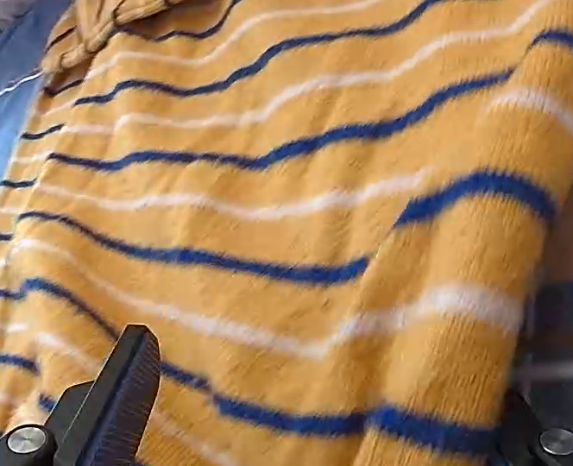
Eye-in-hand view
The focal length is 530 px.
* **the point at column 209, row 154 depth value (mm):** 194
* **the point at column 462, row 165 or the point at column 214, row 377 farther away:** point at column 214, row 377
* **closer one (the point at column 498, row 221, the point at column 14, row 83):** point at column 498, row 221
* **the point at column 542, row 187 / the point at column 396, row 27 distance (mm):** 88
